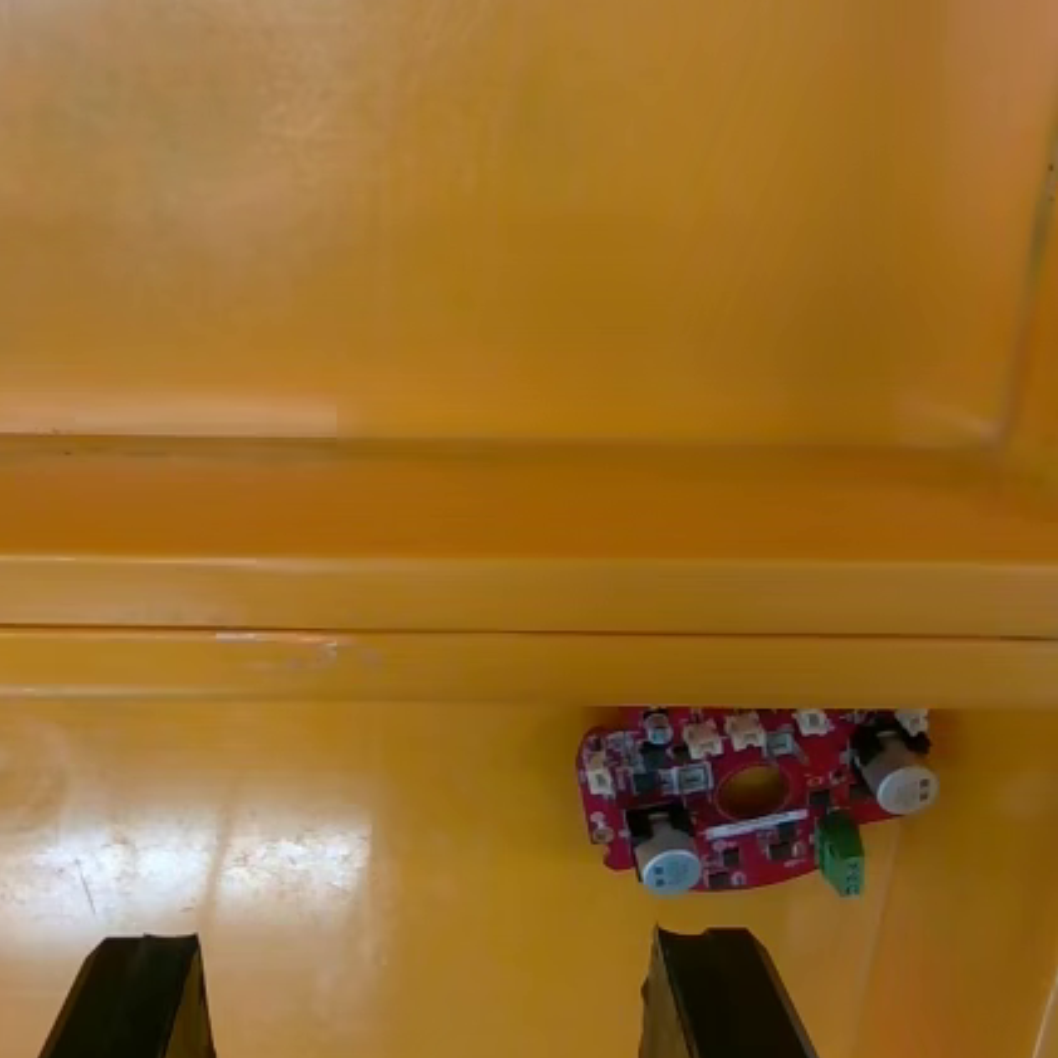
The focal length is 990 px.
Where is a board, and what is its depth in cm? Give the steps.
Position in the image: (745, 800)
Opposite edges: (584, 800), (931, 800)
Size in the image = 931 - 584 = 347 px
Real size ~ 8.7 cm
Depth = focal length * real size / size in the image = 990 * 8.7 / 347 = 24.8 cm
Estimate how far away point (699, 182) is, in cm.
22.3
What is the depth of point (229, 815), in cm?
27.4
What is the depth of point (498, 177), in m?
0.223
